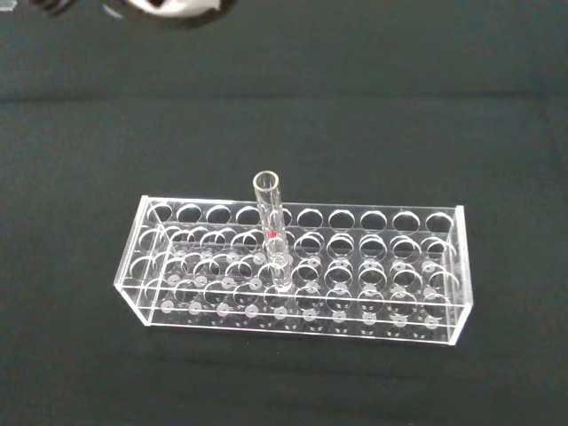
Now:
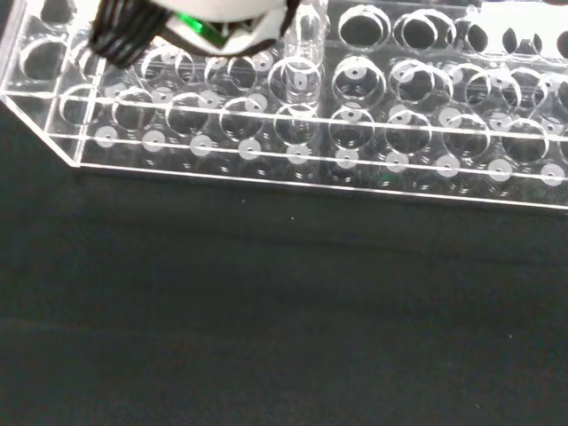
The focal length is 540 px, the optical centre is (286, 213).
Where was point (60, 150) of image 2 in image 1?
[142, 316]
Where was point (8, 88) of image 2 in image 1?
[123, 284]
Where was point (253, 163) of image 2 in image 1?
[254, 319]
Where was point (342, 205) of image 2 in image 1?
[307, 344]
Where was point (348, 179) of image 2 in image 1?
[311, 328]
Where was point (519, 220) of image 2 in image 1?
[414, 351]
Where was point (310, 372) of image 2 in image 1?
out of view
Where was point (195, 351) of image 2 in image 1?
out of view
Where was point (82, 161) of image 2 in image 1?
[152, 321]
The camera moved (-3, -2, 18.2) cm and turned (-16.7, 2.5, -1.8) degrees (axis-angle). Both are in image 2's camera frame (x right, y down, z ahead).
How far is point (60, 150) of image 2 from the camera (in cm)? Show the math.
Match in image 1: (142, 316)
Lens distortion: small
Without the rotation = (142, 316) rotated by (16.7, -2.5, 1.8) degrees = (117, 153)
Shift in x = 117 - 60 = 57 px
Pixels from centre = 117 - 286 = -169 px
Depth = (focal length × move right - pixels from centre × move ahead) / shift = (540 × (-3) - (-169) × 18.2) / 57 = (-1620 - (-3075.8)) / 57 = 1455.8 / 57 = 25.5 cm
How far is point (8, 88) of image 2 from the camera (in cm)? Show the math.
Match in image 1: (123, 284)
Lens distortion: small
Without the rotation = (123, 284) rotated by (16.7, -2.5, 1.8) degrees = (96, 120)
Shift in x = 96 - 8 = 88 px
Pixels from centre = 96 - 286 = -190 px
Depth = (focal length × move right - pixels from centre × move ahead) / shift = (540 × (-3) - (-190) × 18.2) / 88 = (-1620 - (-3458)) / 88 = 1838 / 88 = 20.9 cm
